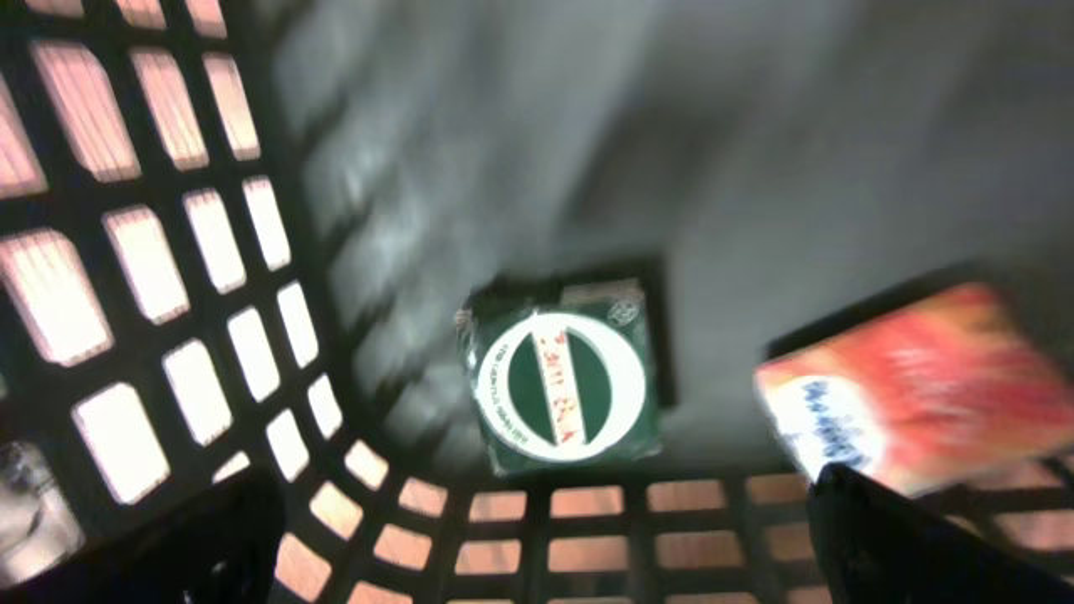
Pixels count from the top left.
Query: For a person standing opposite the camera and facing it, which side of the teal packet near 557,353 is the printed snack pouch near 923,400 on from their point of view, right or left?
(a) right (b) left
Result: (b)
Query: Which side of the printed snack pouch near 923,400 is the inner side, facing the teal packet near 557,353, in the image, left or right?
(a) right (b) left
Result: (b)
